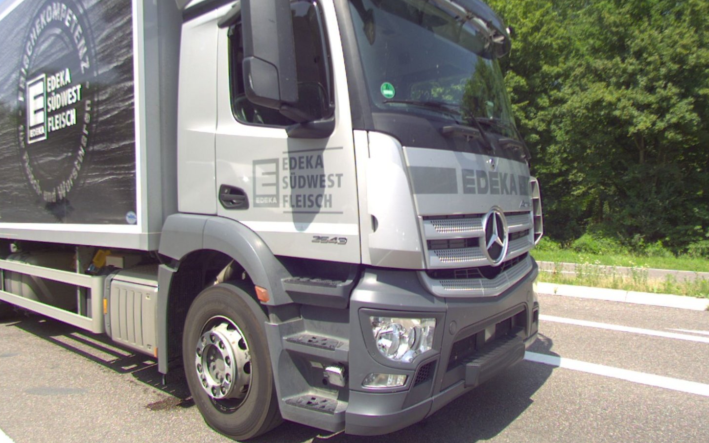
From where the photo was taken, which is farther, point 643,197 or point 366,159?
point 643,197

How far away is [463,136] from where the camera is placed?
9.76 feet

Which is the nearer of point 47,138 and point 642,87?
point 47,138

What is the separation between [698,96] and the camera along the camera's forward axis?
70.9 feet

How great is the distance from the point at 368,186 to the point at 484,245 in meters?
0.96

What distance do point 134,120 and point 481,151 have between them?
2474mm

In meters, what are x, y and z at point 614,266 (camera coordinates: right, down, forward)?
(4.62, 0.77, 8.77)

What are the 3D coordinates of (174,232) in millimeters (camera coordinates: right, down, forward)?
(-1206, 72, 3264)

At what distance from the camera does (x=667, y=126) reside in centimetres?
1862

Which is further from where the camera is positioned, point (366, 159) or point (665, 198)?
point (665, 198)

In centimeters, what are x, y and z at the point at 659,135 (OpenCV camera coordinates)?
(1181, -323, 1896)

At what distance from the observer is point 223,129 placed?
3.11 metres

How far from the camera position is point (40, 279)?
5.64m

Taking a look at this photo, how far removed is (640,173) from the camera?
20345 millimetres

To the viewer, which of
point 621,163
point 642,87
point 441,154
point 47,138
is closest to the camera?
point 441,154

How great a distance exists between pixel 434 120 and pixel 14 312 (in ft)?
21.9

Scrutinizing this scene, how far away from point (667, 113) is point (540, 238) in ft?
60.4

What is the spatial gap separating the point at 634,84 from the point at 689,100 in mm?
2045

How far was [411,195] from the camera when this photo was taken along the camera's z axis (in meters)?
2.44

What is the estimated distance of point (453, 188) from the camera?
2.73 metres

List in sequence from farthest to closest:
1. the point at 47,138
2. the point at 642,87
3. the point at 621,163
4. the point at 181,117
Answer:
the point at 621,163 > the point at 642,87 > the point at 47,138 > the point at 181,117

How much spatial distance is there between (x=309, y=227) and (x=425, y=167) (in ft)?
2.28

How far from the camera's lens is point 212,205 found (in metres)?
3.12
